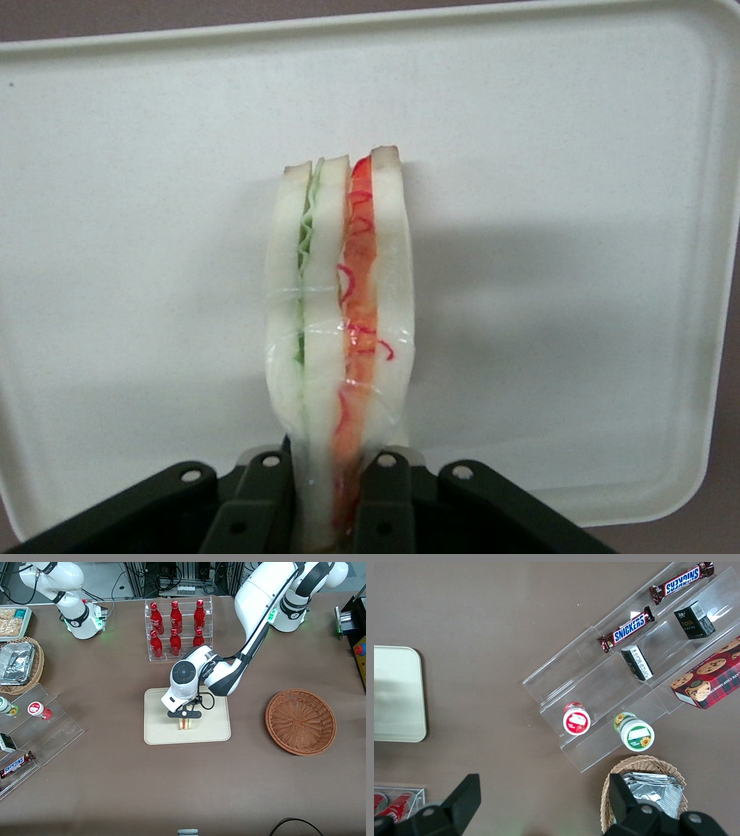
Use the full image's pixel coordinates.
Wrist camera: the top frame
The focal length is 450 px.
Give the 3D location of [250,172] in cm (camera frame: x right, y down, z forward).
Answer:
(-5.7, -5.1, 20.8)

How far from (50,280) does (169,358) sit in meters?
0.068

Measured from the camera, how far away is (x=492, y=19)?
19.4 cm

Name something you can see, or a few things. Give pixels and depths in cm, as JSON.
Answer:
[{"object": "sandwich", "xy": [341, 348], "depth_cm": 13.2}, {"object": "tray", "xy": [576, 232], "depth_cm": 21.8}]

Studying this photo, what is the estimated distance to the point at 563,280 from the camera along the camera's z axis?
0.224m

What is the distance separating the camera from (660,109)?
204 millimetres

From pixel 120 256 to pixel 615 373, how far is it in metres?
0.260

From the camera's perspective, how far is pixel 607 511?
25.9cm

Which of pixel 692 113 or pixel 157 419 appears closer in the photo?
pixel 692 113

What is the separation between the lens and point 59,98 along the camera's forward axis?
198 mm

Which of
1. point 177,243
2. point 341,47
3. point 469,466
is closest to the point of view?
point 469,466

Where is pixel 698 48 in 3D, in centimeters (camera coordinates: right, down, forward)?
(14.4, -10.4, 19.8)

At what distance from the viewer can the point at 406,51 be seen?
0.644 feet

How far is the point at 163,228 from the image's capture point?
0.214 m

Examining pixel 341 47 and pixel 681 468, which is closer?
pixel 341 47

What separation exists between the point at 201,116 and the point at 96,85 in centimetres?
4.7

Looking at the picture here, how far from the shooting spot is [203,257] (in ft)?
0.714

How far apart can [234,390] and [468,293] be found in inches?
5.20
